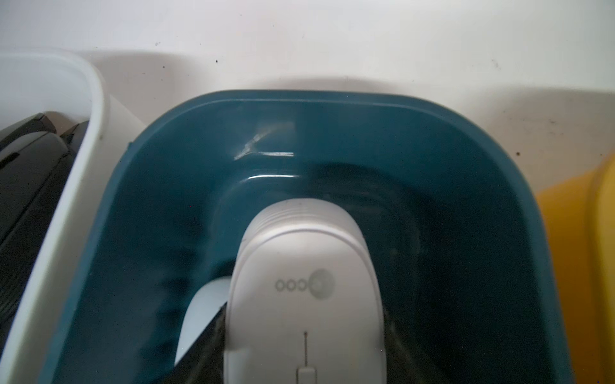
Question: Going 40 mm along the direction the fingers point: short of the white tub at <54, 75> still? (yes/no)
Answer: Yes.

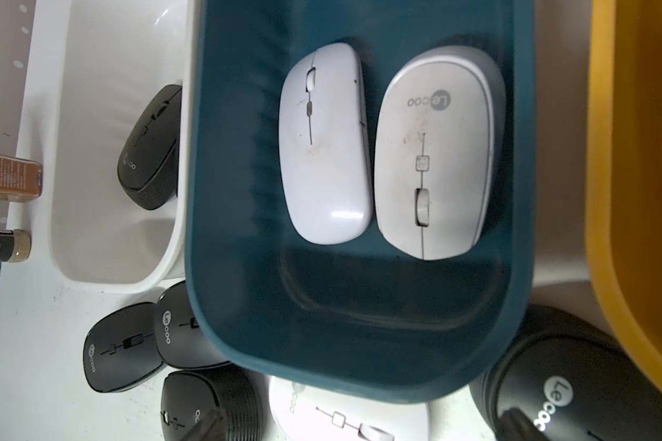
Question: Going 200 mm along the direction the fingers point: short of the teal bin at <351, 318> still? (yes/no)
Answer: No.

